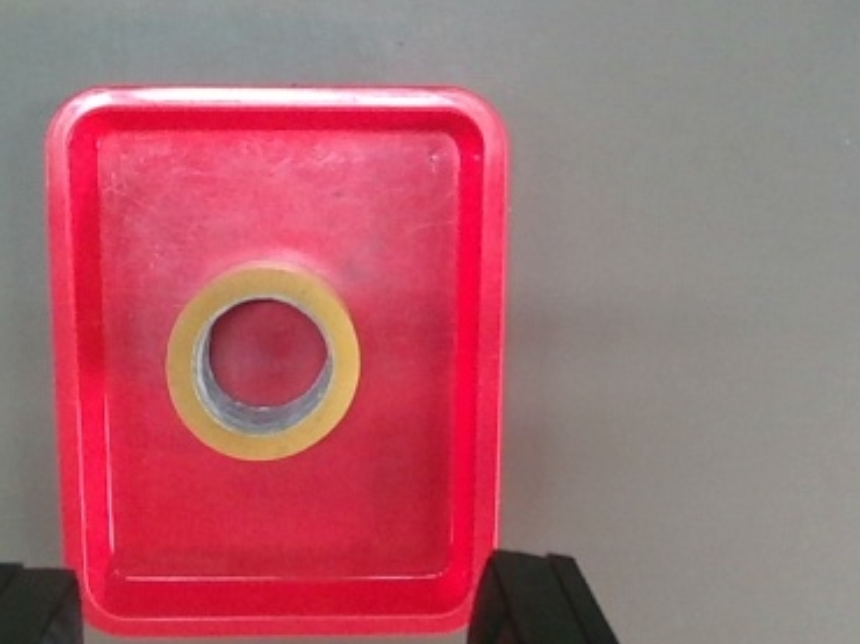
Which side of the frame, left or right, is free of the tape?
right
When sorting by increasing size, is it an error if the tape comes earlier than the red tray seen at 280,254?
no
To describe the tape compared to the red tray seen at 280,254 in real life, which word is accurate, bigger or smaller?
smaller
